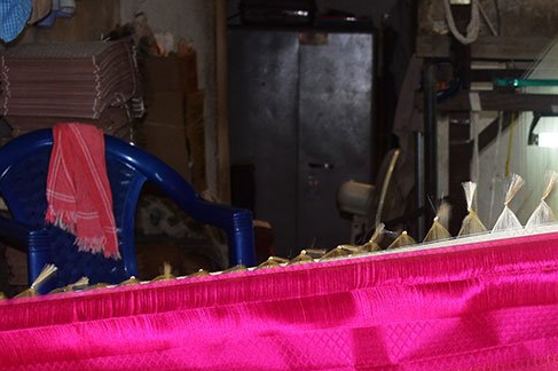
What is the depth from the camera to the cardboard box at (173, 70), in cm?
659.4
